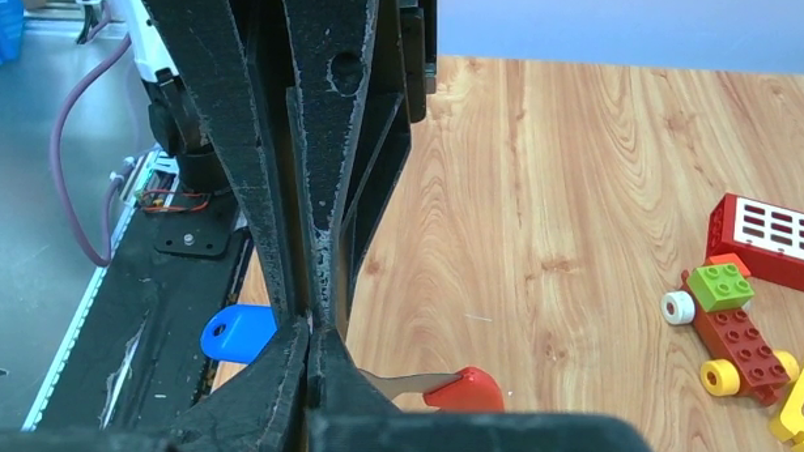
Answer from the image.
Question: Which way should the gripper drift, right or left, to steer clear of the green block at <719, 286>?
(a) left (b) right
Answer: a

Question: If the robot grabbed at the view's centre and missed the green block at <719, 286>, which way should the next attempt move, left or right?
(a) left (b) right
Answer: b

